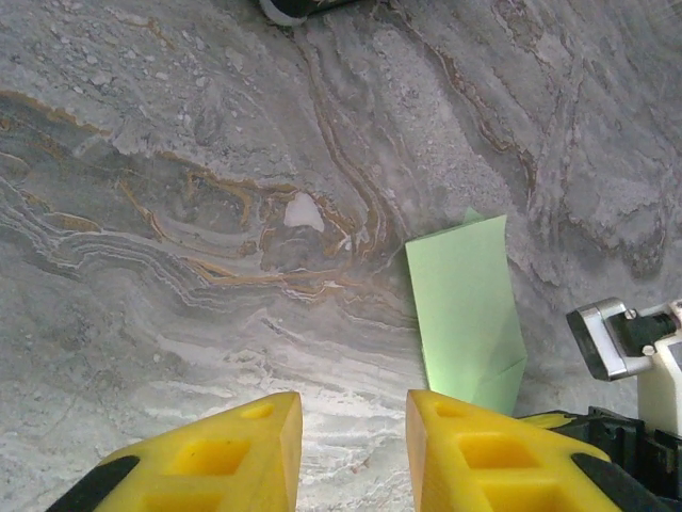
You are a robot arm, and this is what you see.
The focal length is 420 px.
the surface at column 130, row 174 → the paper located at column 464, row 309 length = 19cm.
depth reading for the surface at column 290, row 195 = 20cm.
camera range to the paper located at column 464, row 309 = 25cm.
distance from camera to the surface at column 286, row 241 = 19cm.
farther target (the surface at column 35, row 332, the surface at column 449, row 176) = The surface at column 449, row 176.
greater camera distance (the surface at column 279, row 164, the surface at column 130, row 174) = The surface at column 279, row 164.
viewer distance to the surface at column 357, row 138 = 22cm.
